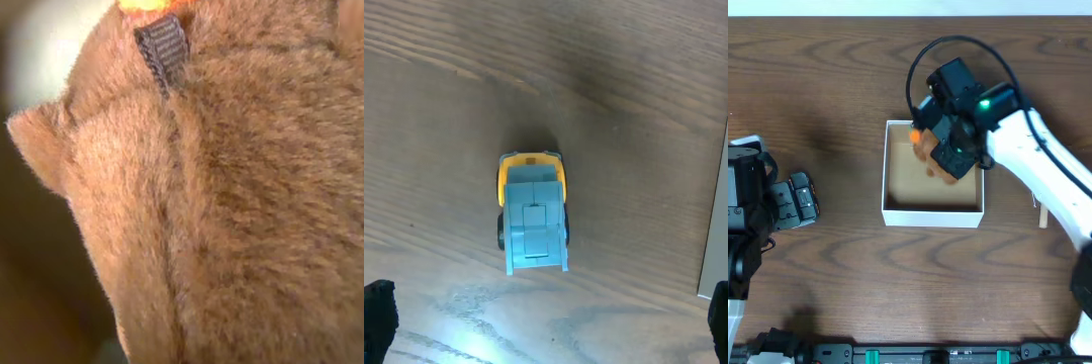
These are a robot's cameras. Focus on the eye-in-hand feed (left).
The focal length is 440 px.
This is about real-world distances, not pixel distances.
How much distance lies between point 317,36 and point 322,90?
11 millimetres

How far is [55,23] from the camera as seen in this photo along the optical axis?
0.636 feet

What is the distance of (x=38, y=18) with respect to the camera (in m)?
0.193

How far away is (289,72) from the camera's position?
7.4cm

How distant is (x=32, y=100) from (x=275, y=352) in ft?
0.563

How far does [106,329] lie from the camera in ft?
0.727

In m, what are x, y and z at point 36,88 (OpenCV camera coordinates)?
(-0.061, -0.040, 0.202)

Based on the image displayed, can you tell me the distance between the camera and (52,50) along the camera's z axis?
0.197 metres

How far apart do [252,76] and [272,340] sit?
43mm

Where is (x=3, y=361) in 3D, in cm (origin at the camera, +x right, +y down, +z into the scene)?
(-6.6, 6.8, 17.4)

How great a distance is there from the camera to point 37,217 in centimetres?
21.3

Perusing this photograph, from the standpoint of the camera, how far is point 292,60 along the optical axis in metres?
0.074

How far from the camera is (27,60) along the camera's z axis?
0.652ft

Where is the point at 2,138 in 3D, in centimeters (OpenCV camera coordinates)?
(-7.7, -1.9, 20.7)

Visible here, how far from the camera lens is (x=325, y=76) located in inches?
2.85
